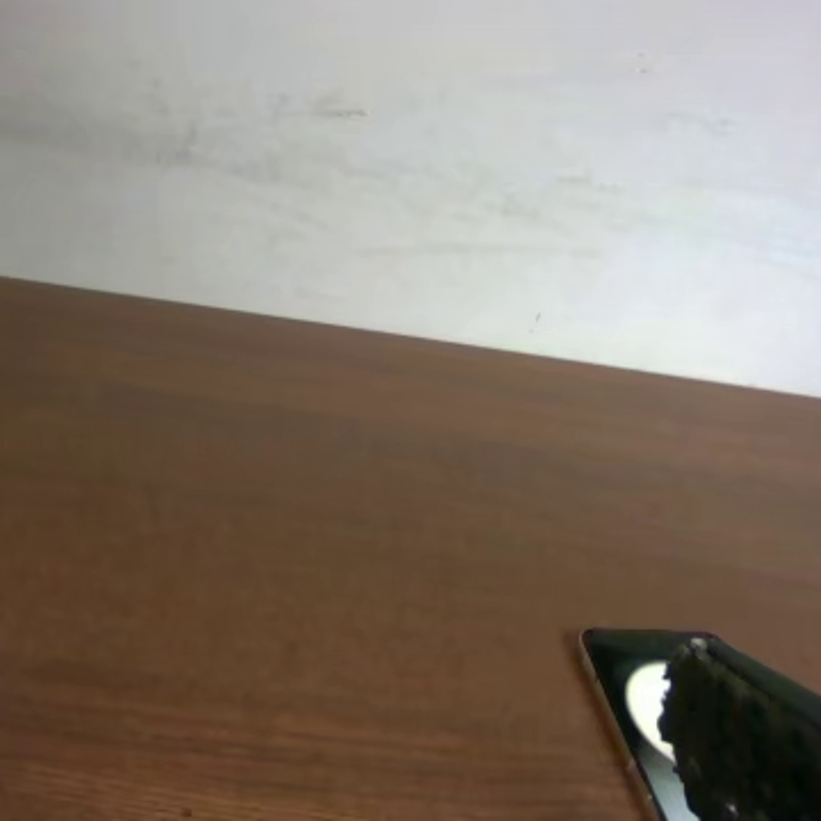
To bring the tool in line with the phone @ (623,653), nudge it right.
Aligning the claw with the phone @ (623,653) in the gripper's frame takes 130 mm right and 173 mm down.
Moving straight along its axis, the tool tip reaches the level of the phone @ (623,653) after 182 mm.
